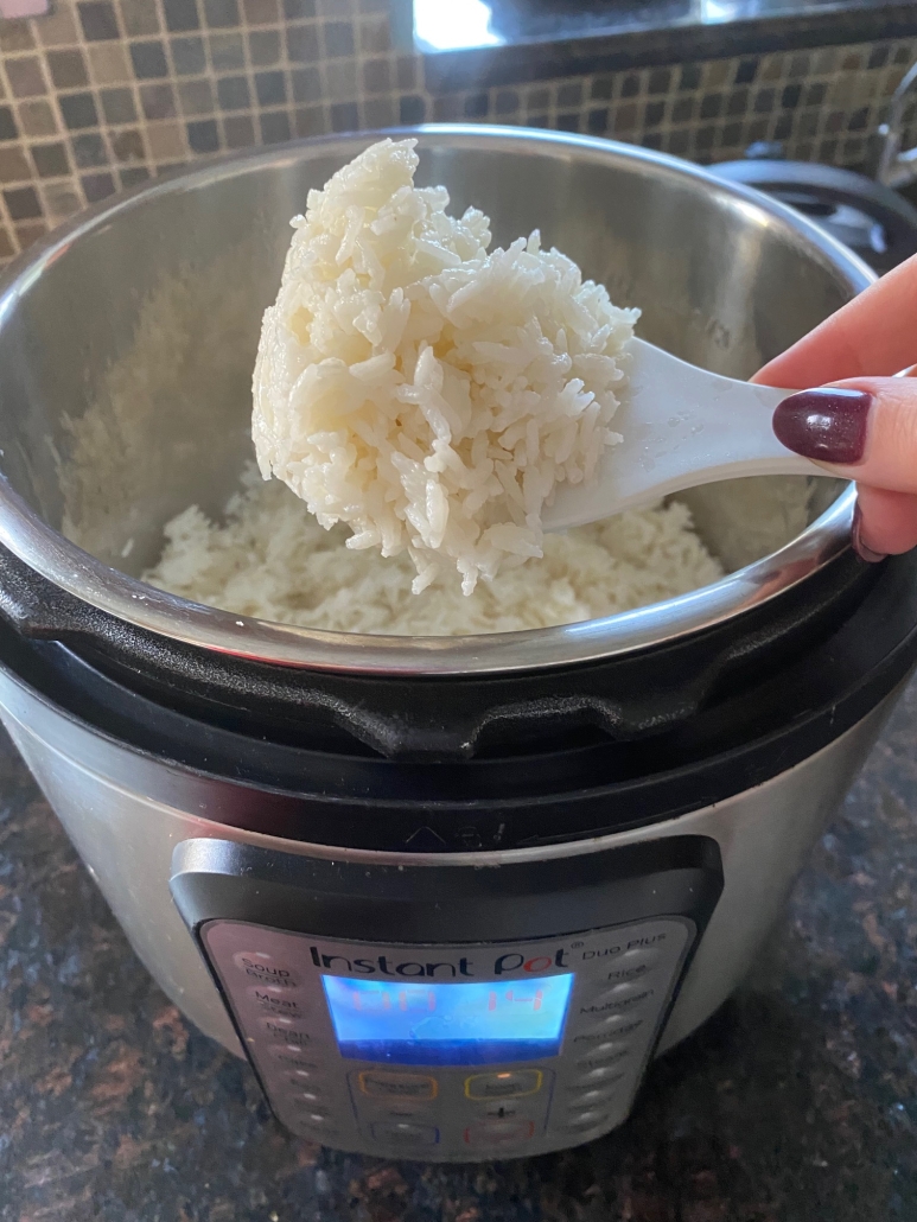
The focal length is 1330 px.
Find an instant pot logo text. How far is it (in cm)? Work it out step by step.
Position in the image: (441, 966)
Opposite edges: (317, 966), (568, 966)
Apparent span = 568 - 317 = 251 px
Actual span ≈ 6.3 cm
Depth = focal length * actual span / apparent span = 1330 * 6.3 / 251 = 33.4 cm
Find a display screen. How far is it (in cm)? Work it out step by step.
Position in the image: (449, 1019)
Opposite edges: (331, 1019), (564, 1017)
Apparent span = sqrt((564 - 331)^2 + (1019 - 1017)^2) = 233 px
Actual span ≈ 6.2 cm
Depth = focal length * actual span / apparent span = 1330 * 6.2 / 233 = 35.4 cm
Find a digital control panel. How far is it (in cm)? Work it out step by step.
Position in the image: (449, 1033)
Opposite edges: (243, 1033), (658, 1030)
Apparent span = sqrt((658 - 243)^2 + (1033 - 1030)^2) = 415 px
Actual span ≈ 11.3 cm
Depth = focal length * actual span / apparent span = 1330 * 11.3 / 415 = 36.2 cm
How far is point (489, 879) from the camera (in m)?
0.314
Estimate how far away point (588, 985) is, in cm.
34.4
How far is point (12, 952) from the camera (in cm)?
45.7
